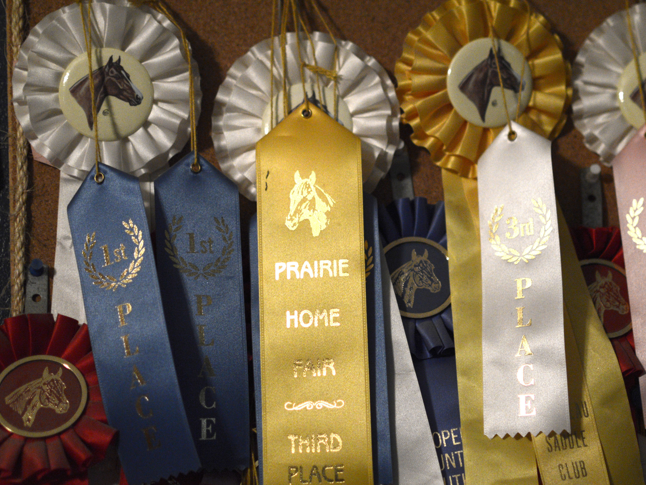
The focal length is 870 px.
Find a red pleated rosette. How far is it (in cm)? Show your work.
Pixel: (609, 292)
Endpoints: (592, 230), (633, 385)
Span in the image = √((633 - 592)² + (385 - 230)²) = 160 px
Physical span ≈ 8.6 cm
Depth = focal length · physical span / span in the image = 870 · 8.6 / 160 = 46.8 cm
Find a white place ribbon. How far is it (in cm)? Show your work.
Pixel: (522, 288)
Endpoints: (515, 125), (527, 433)
Span in the image = √((527 - 515)² + (433 - 125)²) = 308 px
Physical span ≈ 14.9 cm
Depth = focal length · physical span / span in the image = 870 · 14.9 / 308 = 42.1 cm
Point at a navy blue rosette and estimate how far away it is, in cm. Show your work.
Pixel: (420, 273)
Endpoints: (407, 199), (434, 356)
Span in the image = √((434 - 407)² + (356 - 199)²) = 159 px
Physical span ≈ 8.3 cm
Depth = focal length · physical span / span in the image = 870 · 8.3 / 159 = 45.4 cm
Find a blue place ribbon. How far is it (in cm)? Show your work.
Pixel: (130, 329)
Endpoints: (98, 166), (159, 476)
Span in the image = √((159 - 98)² + (476 - 166)²) = 316 px
Physical span ≈ 14.6 cm
Depth = focal length · physical span / span in the image = 870 · 14.6 / 316 = 40.2 cm
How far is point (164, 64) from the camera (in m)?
0.433
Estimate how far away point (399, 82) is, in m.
0.460
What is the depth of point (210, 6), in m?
0.459
